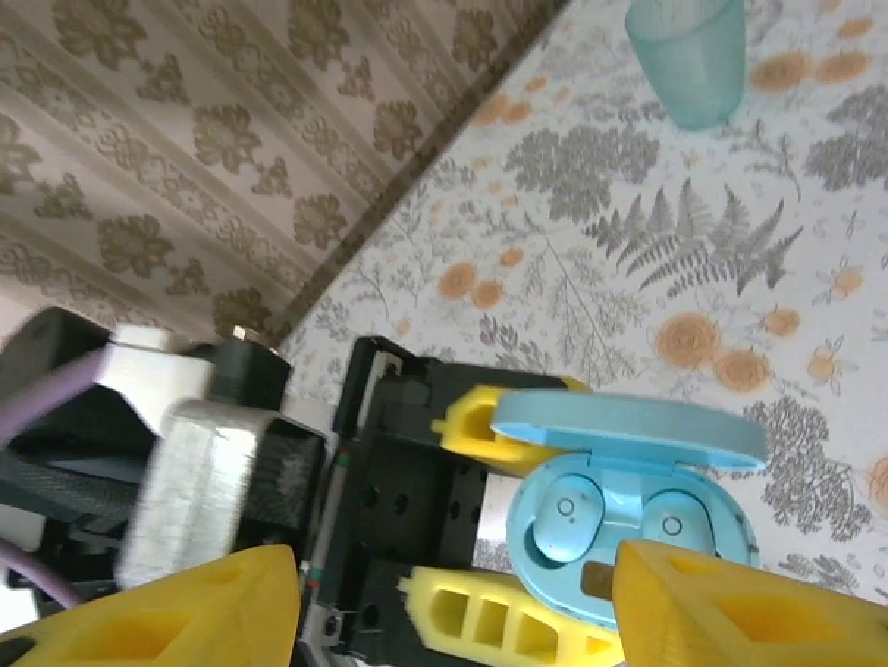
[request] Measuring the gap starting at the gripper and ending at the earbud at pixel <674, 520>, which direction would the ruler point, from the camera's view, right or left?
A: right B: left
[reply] A
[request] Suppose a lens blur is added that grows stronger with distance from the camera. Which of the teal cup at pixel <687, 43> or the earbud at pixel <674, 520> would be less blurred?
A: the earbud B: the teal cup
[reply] A
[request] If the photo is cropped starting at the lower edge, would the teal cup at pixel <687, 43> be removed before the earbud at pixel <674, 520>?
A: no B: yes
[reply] A
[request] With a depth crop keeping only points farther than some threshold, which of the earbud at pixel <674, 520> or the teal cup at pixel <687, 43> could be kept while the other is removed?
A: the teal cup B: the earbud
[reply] A
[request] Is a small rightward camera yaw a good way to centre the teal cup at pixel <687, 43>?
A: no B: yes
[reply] B
